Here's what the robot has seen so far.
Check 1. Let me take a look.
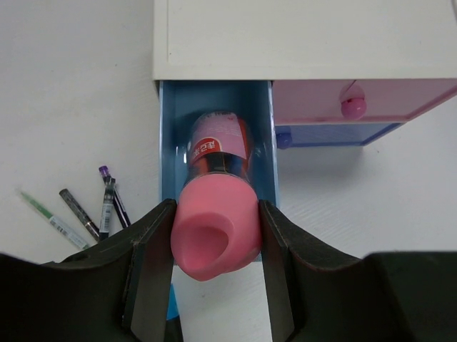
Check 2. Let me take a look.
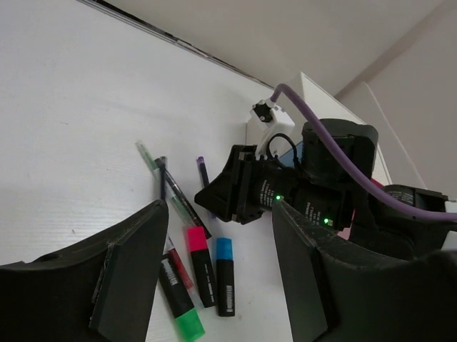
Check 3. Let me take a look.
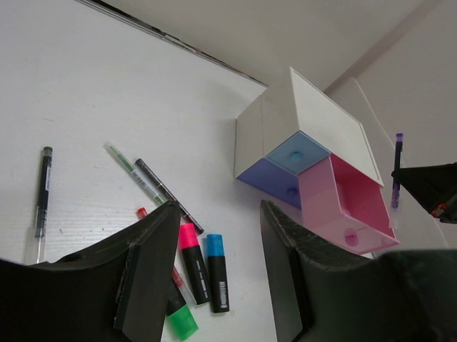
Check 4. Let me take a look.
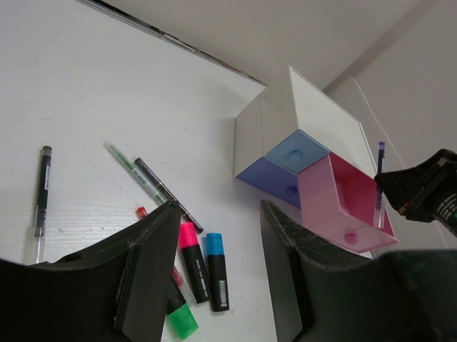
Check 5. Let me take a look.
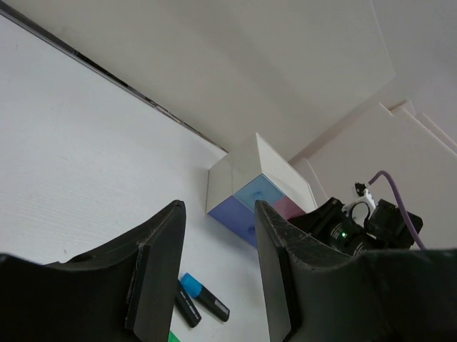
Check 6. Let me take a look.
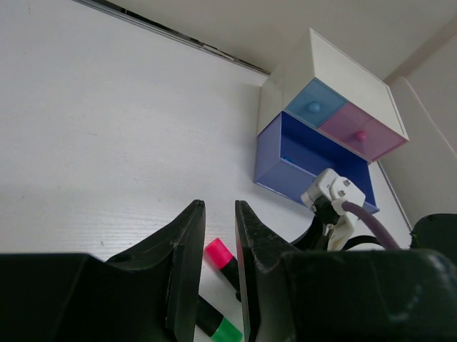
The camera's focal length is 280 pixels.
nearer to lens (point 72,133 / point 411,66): Point 72,133
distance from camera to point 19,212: 277 millimeters
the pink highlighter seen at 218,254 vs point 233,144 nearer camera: The pink highlighter seen at 218,254
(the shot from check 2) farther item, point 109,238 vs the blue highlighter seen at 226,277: The blue highlighter seen at 226,277
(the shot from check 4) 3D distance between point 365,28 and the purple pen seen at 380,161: 506 millimeters
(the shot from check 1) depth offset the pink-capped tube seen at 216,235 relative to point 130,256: 47 millimeters
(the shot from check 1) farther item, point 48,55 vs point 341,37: Point 48,55
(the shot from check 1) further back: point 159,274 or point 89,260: Point 159,274
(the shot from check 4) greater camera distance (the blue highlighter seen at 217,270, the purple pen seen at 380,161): The purple pen
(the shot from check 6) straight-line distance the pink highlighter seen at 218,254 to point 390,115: 419 millimeters
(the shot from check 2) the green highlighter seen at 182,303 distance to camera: 328 millimeters
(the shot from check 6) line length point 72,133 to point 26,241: 142 millimeters
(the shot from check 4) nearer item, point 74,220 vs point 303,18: Point 74,220
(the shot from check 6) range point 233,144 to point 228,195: 106 millimeters
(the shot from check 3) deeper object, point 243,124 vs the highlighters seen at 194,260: Point 243,124
